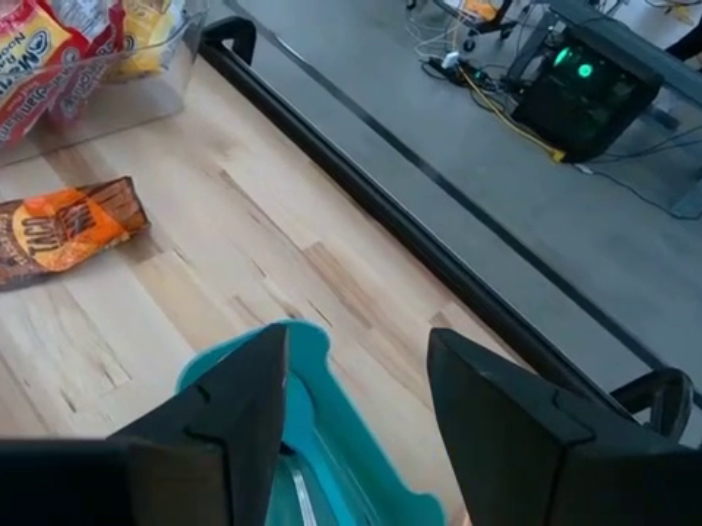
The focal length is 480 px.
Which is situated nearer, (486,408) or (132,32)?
(486,408)

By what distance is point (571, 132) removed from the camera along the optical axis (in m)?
2.750

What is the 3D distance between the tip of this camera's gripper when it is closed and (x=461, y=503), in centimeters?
27.5

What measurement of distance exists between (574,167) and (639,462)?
306.8 cm

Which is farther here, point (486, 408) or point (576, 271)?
point (576, 271)

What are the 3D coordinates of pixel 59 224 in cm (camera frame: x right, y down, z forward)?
(-21.8, -2.9, 33.8)

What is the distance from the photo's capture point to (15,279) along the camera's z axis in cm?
30.7

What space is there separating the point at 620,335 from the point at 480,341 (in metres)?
1.862

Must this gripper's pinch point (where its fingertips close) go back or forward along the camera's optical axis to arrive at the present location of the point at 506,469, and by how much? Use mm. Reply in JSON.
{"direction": "back", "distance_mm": 36}

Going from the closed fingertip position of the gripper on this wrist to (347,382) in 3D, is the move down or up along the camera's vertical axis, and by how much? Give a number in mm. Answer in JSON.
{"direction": "down", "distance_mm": 70}

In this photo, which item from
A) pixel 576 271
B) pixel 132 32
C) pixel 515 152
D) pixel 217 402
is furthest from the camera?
pixel 515 152

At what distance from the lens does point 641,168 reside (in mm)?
3042

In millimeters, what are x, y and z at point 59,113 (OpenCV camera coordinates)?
(-242, -124, 375)

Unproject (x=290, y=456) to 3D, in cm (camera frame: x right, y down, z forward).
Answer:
(-3.7, 11.8, 28.6)

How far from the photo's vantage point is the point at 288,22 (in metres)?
2.756

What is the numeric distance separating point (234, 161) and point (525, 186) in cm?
228.4

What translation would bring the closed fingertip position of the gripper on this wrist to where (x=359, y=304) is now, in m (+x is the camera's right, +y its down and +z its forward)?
(0.004, 0.017, 0.297)

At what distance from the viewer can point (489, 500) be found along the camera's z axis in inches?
3.11

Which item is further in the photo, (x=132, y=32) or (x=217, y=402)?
(x=132, y=32)

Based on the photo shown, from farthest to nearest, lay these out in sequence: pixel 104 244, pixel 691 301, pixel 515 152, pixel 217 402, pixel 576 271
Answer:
pixel 515 152 > pixel 691 301 > pixel 576 271 > pixel 104 244 > pixel 217 402

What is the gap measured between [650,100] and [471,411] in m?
2.990

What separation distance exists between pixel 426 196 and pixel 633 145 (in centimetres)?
174.2

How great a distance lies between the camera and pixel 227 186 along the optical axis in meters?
0.437

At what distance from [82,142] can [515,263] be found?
1902 millimetres

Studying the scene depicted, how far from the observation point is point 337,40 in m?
2.822

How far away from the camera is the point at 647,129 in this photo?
10.552 feet

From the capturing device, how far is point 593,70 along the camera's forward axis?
8.442 feet
